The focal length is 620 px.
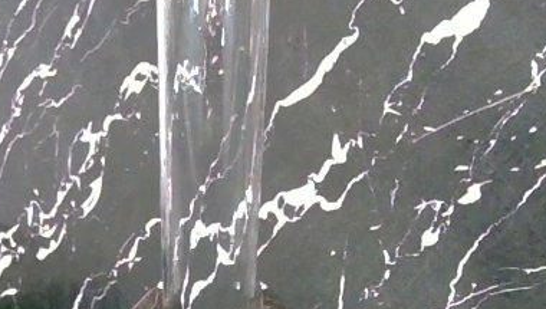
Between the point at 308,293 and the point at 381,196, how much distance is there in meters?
0.05

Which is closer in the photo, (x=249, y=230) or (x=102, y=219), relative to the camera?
(x=249, y=230)

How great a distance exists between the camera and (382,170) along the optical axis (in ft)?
0.85

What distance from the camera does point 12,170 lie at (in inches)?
17.37

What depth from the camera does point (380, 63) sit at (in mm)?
270

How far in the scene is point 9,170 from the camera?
445mm

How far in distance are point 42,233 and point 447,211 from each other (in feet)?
0.91

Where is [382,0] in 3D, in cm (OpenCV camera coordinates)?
(4.6, -6.5, 27.7)

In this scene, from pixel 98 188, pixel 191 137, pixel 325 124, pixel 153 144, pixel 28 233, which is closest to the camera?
pixel 191 137

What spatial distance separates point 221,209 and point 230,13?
1.27 inches

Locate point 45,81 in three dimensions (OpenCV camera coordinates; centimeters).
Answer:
(-15.9, -5.1, 43.6)

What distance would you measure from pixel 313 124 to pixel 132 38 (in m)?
0.15

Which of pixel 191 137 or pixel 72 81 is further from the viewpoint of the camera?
pixel 72 81

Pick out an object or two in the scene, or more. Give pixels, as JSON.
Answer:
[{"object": "clear test tube", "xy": [211, 164]}]

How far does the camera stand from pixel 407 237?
0.802 feet

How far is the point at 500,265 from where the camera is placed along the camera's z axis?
8.68 inches

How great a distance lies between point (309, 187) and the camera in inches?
10.95

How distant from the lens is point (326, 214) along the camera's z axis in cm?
26.9
